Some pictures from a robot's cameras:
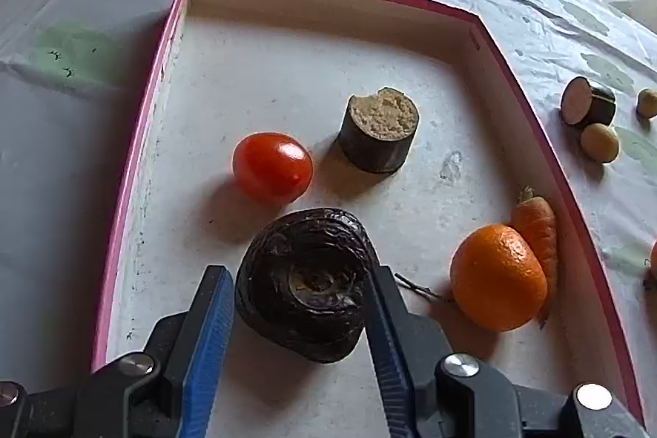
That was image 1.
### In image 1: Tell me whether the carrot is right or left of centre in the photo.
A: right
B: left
A

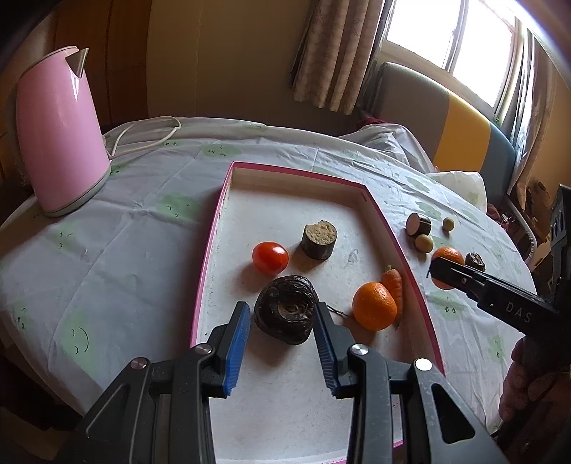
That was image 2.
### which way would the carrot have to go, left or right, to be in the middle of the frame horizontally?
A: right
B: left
B

